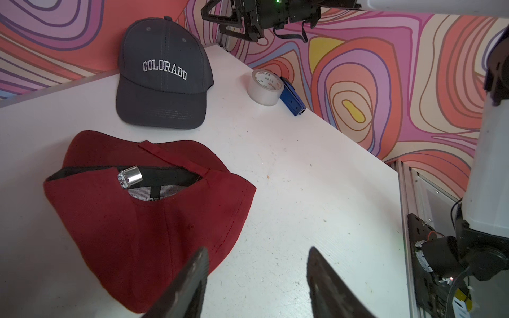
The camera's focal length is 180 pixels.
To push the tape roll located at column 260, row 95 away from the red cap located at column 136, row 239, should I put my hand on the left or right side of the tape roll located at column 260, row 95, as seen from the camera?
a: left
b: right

a

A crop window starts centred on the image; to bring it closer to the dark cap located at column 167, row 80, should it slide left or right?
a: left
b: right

a

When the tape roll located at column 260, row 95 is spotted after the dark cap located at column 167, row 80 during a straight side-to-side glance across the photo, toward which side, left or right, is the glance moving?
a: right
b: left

a

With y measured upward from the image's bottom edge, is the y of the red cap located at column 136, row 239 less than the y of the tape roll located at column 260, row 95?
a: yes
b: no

a

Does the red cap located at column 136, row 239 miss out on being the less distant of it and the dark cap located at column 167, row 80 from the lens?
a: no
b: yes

a

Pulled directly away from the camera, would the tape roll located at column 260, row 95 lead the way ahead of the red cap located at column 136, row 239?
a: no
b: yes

b

